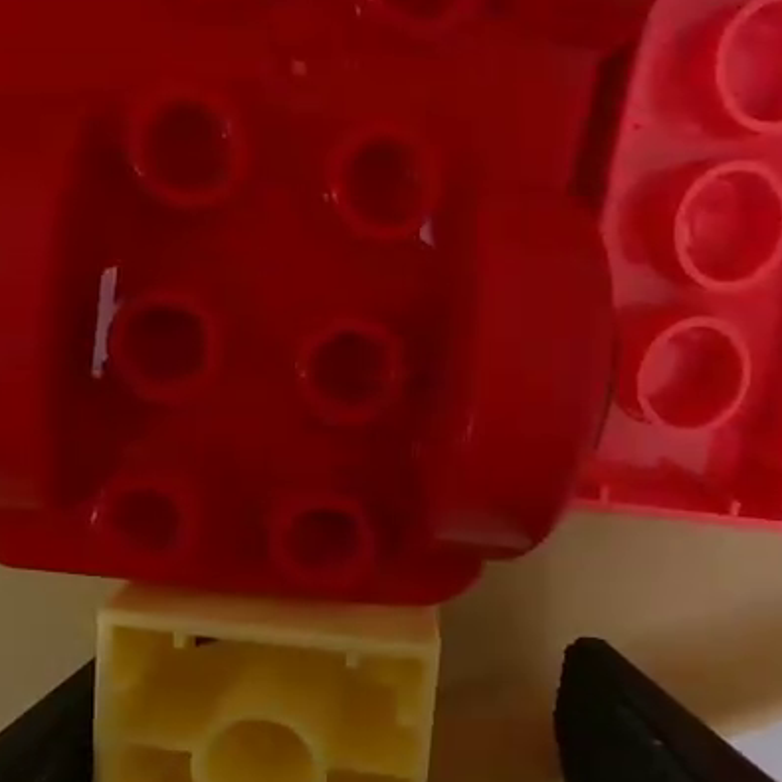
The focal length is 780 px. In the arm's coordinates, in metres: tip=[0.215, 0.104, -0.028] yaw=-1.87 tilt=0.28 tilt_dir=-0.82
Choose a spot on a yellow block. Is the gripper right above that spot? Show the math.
Yellow block: at (256, 769)
Where the gripper would land: (351, 689)
Offset right in the image ≈ -0.013 m
Offset up in the image ≈ 0.007 m, after correcting for the viewing angle (in raw pixels, the point is below the landing spot)
Image right, in the arm's axes = (cos(yaw), sin(yaw)) = (cos(-1.87), sin(-1.87)) = (-0.295, -0.956)
Image up, in the arm's axes = (-sin(yaw), cos(yaw)) = (0.956, -0.295)
Move = offset right × image right + offset up × image up = -0.013 × (-0.295, -0.956) + 0.007 × (0.956, -0.295) = (0.011, 0.010) m
Goal = tip + move = (0.215, 0.104) + (0.011, 0.010) = (0.226, 0.114) m
Distance to move = √(0.011² + 0.010²) = 0.015 m
Lined up (within 0.02 m)? 0.015 < 0.02, so yes
